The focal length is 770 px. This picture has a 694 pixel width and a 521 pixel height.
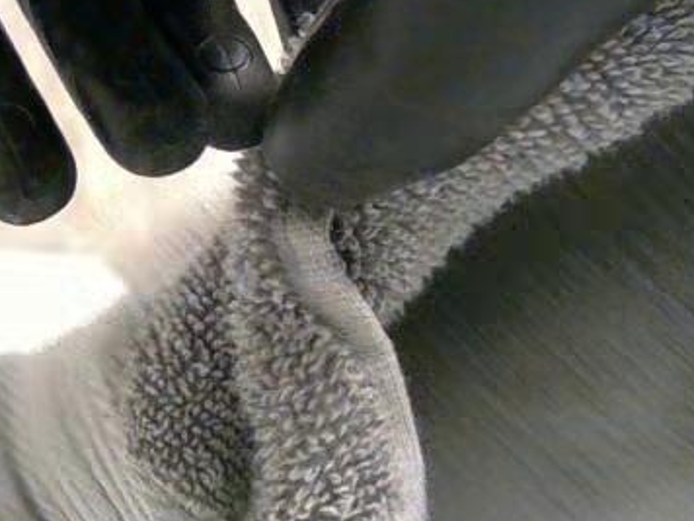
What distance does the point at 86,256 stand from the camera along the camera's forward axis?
2.113 ft

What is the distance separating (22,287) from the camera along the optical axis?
0.564 meters

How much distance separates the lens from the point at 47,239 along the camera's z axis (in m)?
0.622

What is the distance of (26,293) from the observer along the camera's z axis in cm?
55.1

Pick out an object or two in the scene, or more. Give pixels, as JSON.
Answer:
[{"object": "towel", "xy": [268, 414]}]

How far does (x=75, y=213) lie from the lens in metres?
0.628

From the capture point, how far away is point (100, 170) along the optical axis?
629 mm
